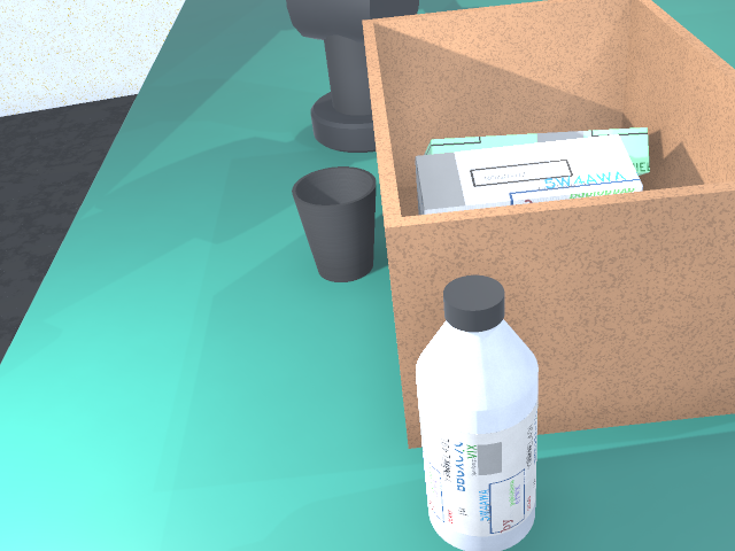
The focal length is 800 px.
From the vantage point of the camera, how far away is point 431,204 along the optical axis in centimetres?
57.7

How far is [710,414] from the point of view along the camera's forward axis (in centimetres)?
52.0

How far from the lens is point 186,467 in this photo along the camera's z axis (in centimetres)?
53.4

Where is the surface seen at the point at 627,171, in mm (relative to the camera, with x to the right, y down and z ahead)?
(191, -76, 583)

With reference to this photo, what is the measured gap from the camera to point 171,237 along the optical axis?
0.790 meters

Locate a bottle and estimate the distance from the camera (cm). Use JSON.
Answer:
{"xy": [478, 421], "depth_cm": 39.5}

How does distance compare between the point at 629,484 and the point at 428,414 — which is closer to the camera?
the point at 428,414

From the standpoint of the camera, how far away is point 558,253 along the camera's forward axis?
0.444 m

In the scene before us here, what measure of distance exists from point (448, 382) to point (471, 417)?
0.020 metres

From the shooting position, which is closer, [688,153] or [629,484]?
[629,484]

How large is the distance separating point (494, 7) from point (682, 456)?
44.3cm

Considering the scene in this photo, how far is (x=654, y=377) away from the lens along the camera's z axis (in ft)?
1.637

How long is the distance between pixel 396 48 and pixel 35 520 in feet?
1.641

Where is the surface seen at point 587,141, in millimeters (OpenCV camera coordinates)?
(169, -103, 611)

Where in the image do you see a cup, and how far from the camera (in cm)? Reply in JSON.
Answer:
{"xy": [339, 224], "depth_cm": 65.1}

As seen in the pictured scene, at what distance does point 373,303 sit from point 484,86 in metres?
0.259

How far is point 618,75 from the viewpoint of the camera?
77.4 centimetres

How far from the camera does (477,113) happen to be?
791mm

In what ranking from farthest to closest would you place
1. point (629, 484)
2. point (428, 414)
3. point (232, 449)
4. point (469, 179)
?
point (469, 179), point (232, 449), point (629, 484), point (428, 414)
